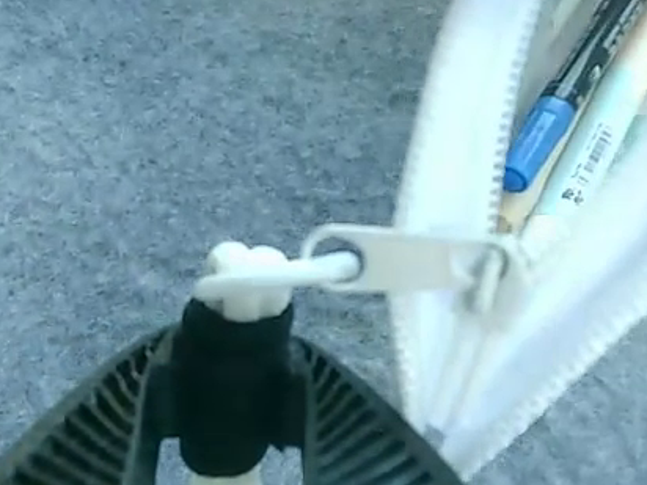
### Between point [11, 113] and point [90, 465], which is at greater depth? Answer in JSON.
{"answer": "point [11, 113]"}

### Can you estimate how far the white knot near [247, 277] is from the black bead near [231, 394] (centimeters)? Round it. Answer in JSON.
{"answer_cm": 2}

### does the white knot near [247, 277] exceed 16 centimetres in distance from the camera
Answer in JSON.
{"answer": false}

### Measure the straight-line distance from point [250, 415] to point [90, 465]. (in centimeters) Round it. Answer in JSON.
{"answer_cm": 3}

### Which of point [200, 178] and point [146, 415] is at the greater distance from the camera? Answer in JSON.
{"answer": "point [200, 178]"}

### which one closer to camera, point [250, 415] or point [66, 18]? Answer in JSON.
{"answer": "point [250, 415]"}

